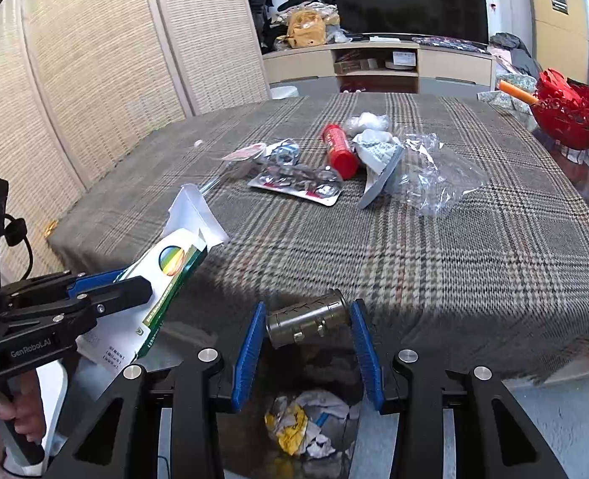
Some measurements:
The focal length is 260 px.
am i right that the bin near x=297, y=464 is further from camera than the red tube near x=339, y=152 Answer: Yes.
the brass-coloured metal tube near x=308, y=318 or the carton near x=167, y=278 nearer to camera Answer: brass-coloured metal tube
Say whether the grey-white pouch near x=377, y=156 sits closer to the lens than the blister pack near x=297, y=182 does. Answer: Yes.
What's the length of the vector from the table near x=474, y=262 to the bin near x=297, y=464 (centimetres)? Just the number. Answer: 44.4
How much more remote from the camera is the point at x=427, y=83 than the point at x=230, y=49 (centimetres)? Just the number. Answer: 30.8
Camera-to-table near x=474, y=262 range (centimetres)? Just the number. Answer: 16.5
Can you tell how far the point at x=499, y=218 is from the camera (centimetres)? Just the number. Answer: 18.8
